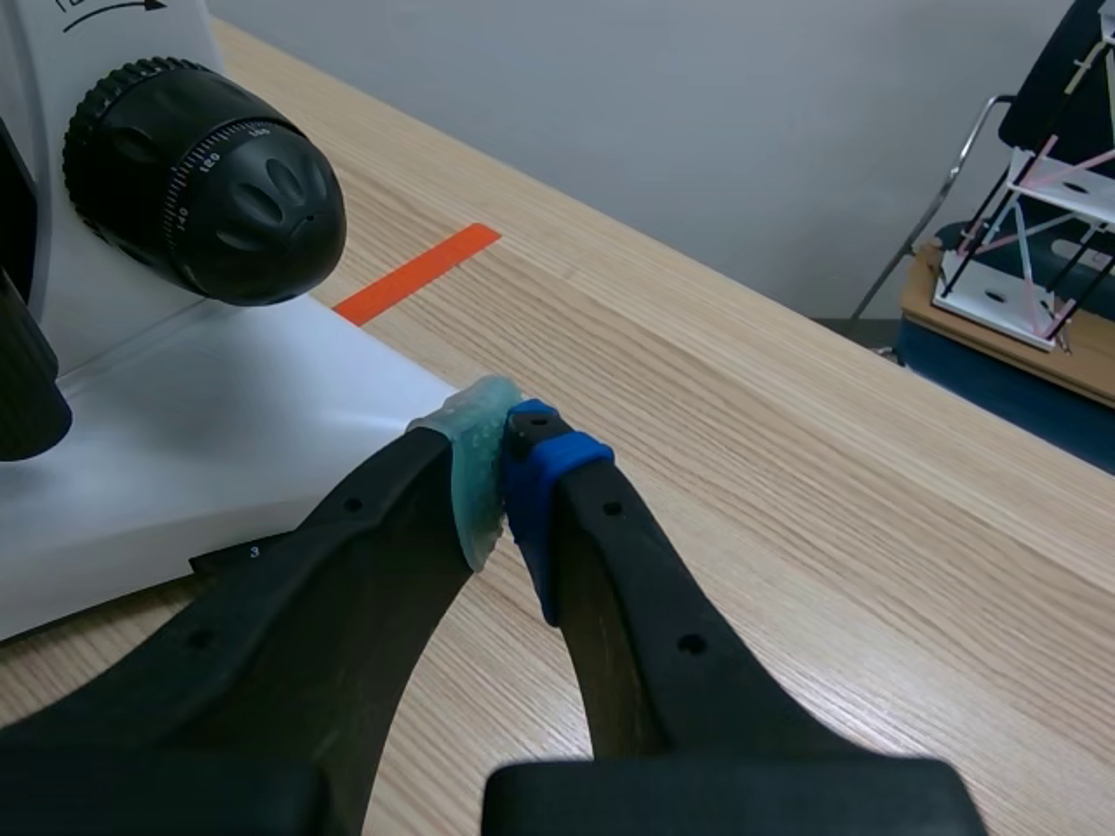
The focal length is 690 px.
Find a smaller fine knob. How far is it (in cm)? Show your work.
Pixel: (279, 201)
Edge pixels: (152, 271), (261, 101)
Size in the image = √((261 − 152)² + (271 − 101)²) = 202 px
Actual size ≈ 5.1 cm
Distance = focal length × actual size ÷ size in the image = 690 × 5.1 ÷ 202 = 17.4 cm
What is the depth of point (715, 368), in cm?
34.2
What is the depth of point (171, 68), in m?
0.167
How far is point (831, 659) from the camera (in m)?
0.247
